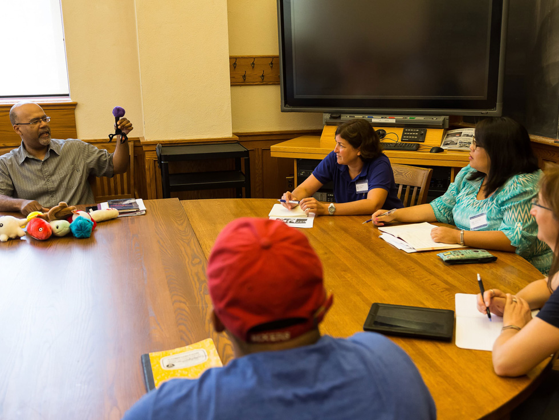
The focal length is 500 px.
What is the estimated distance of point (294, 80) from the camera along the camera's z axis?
13.3 ft

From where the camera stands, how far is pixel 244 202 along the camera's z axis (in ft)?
8.46

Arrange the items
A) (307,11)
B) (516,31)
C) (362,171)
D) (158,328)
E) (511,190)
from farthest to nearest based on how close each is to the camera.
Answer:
(307,11) > (516,31) > (362,171) > (511,190) > (158,328)

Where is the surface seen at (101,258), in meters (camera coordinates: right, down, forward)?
(-0.65, 0.18, 1.84)

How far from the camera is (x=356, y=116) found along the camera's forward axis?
393cm

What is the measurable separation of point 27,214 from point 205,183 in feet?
4.61

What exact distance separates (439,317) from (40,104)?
12.1ft

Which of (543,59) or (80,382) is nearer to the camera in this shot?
(80,382)

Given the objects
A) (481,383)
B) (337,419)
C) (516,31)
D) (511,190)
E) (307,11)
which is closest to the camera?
(337,419)

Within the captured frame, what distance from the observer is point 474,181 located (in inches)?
82.6

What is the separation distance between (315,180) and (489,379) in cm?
182

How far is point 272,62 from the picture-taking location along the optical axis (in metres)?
4.27

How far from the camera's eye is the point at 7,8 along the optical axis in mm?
3974

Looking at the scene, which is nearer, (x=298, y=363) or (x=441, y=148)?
(x=298, y=363)

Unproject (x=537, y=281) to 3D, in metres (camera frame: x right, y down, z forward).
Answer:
(0.72, 0.20, 1.37)

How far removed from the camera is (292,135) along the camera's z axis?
4.48m

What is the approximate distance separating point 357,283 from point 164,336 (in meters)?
0.61

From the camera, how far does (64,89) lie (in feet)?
13.7

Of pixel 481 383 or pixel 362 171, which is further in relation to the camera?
pixel 362 171

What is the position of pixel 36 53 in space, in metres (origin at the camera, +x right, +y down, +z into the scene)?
(-1.99, -1.28, 4.10)

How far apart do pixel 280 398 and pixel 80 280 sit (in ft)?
3.97

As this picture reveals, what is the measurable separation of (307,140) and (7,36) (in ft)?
8.38

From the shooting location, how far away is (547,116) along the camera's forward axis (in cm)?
291
